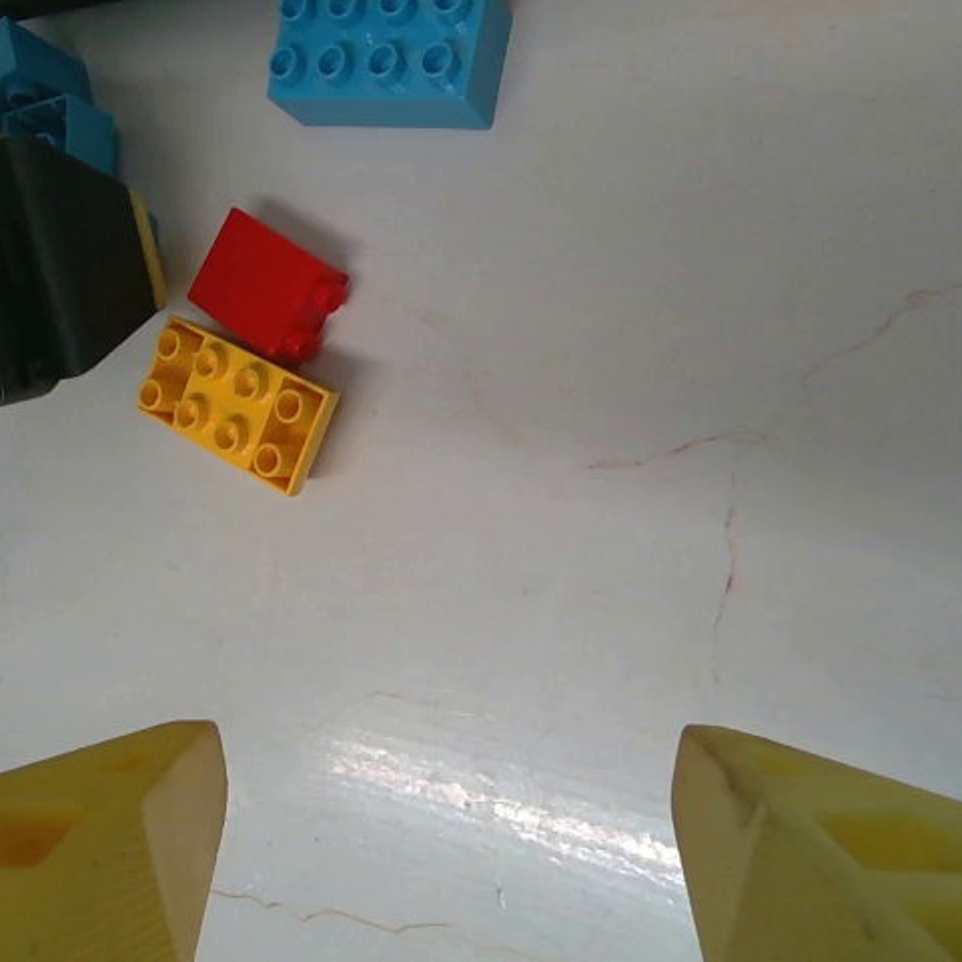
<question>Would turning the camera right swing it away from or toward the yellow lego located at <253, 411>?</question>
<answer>away from</answer>
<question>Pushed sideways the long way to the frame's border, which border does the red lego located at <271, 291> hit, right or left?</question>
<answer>right</answer>
